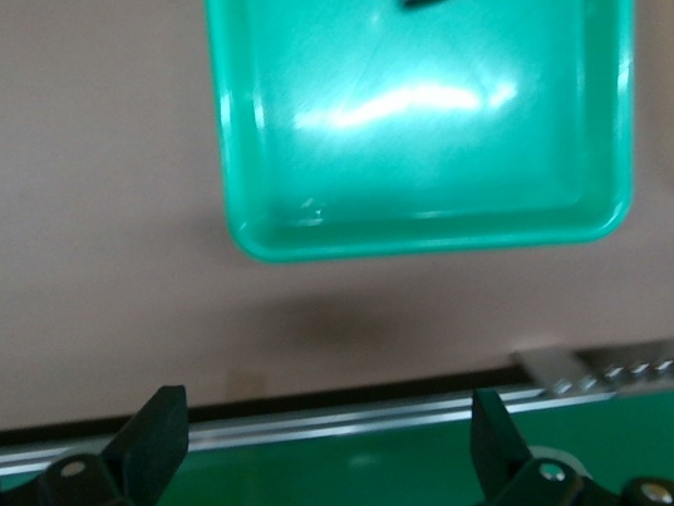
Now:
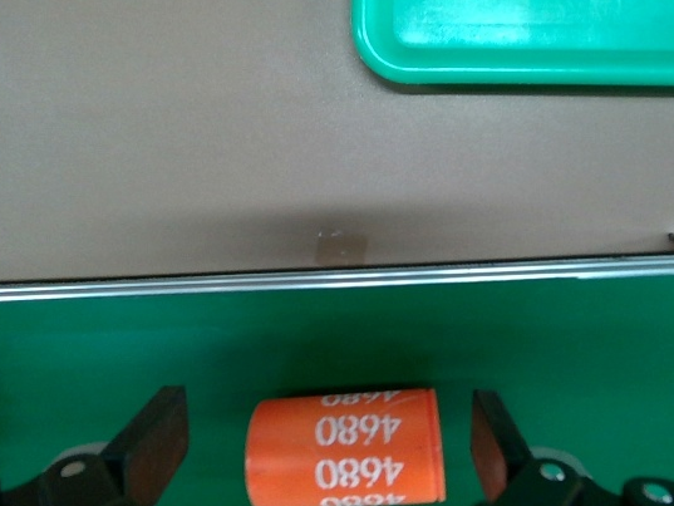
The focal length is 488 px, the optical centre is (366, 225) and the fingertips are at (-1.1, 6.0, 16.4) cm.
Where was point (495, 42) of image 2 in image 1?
[347, 219]
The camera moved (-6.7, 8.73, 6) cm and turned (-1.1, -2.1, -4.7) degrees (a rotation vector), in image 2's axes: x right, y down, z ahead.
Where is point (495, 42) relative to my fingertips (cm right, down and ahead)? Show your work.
Same point in image 1: (347, 219)
Lens distortion: small
Corrected for the turn = (347, 219) rotated by (1.1, 2.1, 4.7) degrees = (366, 209)
Shift in y = 209 - 42 = 167 px
Pixels from centre = 209 - 225 = -16 px
Depth = (focal length * move down - pixels from centre * move ahead) / shift = (488 * 8.73 - (-16) * 6) / 167 = (4260.24 - (-96)) / 167 = 4356.24 / 167 = 26.1 cm
Right of the camera ≈ 7.0 cm
Down from the camera ≈ -9.9 cm
From the fingertips = (right, down, depth) - fingertips = (7.0, -9.9, 26.1) - (-1.1, 6.0, 16.4) = (8.1, -15.9, 9.7) cm
Would the fingertips close on that exact spot? no
